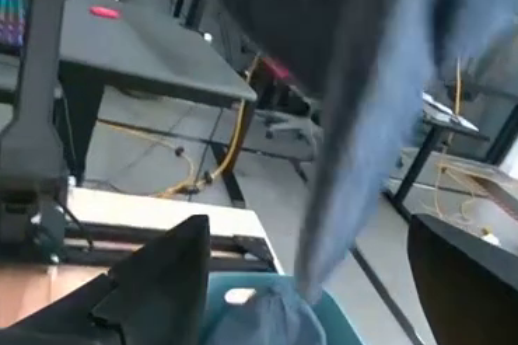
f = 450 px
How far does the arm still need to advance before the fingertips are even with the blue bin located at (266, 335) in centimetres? About 27.4 cm.
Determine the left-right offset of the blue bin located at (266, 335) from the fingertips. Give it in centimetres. 2.0 cm left.
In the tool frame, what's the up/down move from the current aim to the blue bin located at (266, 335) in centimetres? 28.5 cm down.
